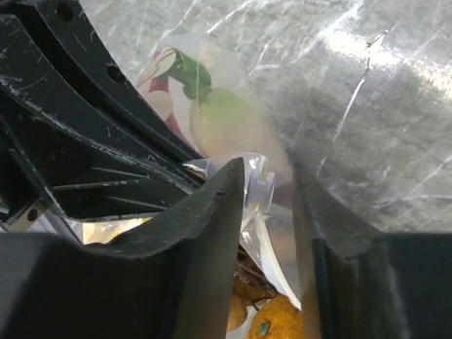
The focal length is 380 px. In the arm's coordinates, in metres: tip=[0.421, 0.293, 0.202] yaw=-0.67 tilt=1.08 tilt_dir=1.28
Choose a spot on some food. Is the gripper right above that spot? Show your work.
Food: at (276, 330)
Going straight down, the gripper lands at: (410, 162)
Gap right in the image ≈ -0.036 m
Gap up in the image ≈ -0.091 m
Image right, in the arm's axes = (cos(yaw), sin(yaw)) = (cos(-0.67), sin(-0.67)) = (0.784, -0.621)
Image up, in the arm's axes = (-sin(yaw), cos(yaw)) = (0.621, 0.784)
Move = gap right × image right + gap up × image up = -0.036 × (0.784, -0.621) + (-0.091) × (0.621, 0.784) = (-0.085, -0.049) m
New position = tip + move = (0.421, 0.293) + (-0.085, -0.049) = (0.336, 0.244) m
Length of the move = √((-0.085)² + (-0.049)²) = 0.098 m
Lined up (within 0.02 m)? 0.098 ≥ 0.02, so no
